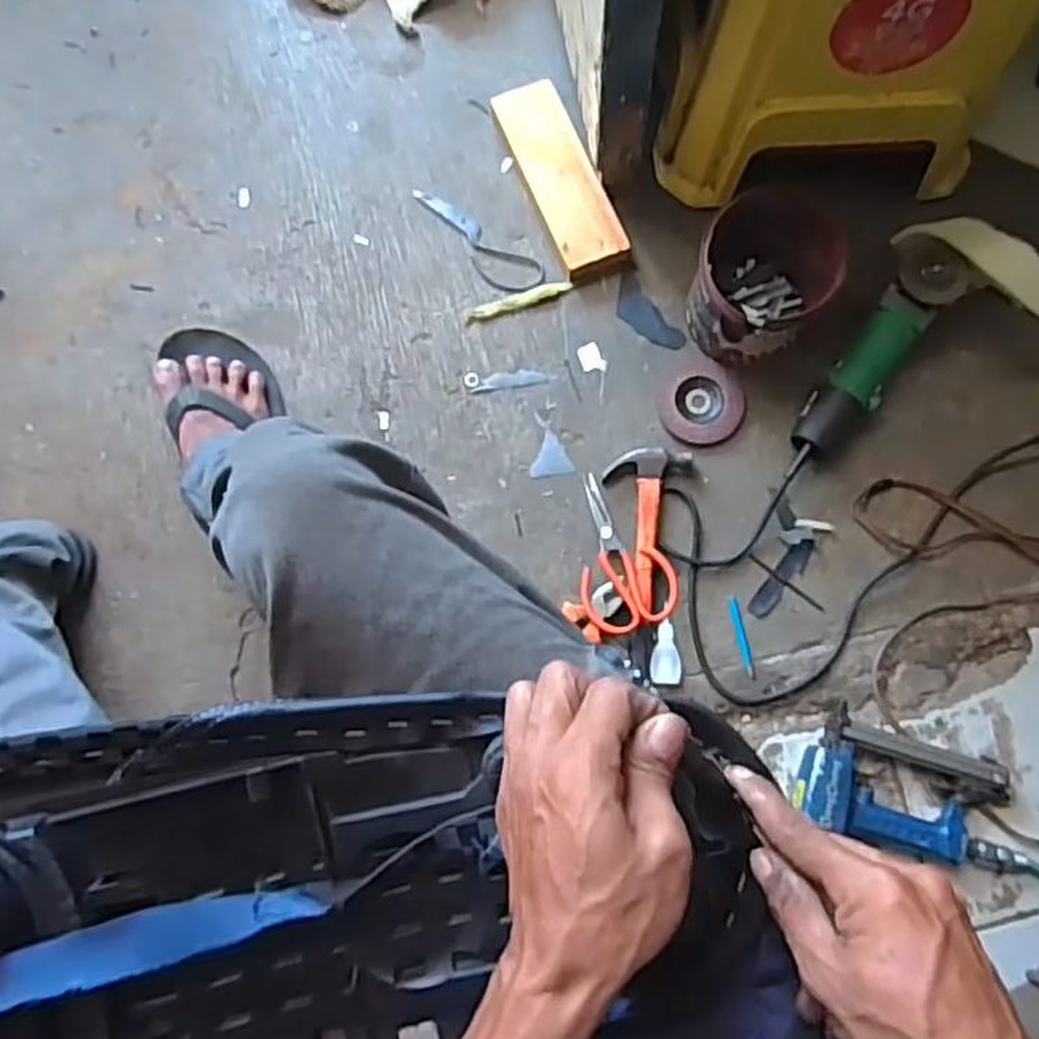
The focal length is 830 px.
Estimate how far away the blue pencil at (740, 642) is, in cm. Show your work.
Edge pixels: (732, 596), (750, 677)
Physical span parallel to the image plane ≈ 8.8 cm
Span in pixels = √((750 - 732)² + (677 - 596)²) = 83 px
Depth = focal length · physical span / span in pixels = 830 · 8.8 / 83 = 88.0 cm
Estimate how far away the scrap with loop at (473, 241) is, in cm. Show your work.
Edge pixels: (412, 192), (545, 280)
Physical span parallel to the image plane ≈ 18.7 cm
Span in pixels = √((545 - 412)² + (280 - 192)²) = 159 px
Depth = focal length · physical span / span in pixels = 830 · 18.7 / 159 = 97.6 cm
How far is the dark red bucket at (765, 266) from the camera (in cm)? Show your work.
Edge pixels: (759, 189), (759, 359)
Physical span parallel to the image plane ≈ 18.3 cm
Span in pixels = 359 - 189 = 170 px
Depth = focal length · physical span / span in pixels = 830 · 18.3 / 170 = 89.3 cm
